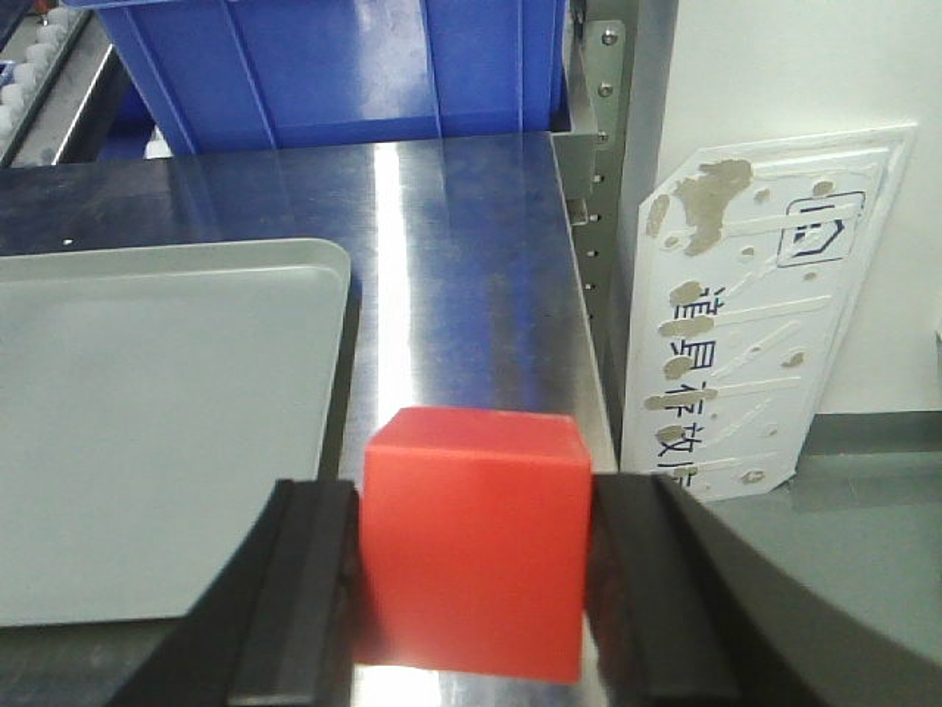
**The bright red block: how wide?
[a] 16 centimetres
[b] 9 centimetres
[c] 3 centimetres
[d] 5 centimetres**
c

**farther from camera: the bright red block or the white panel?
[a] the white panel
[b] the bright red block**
a

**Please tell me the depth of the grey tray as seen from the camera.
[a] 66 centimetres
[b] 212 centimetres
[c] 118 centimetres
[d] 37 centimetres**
d

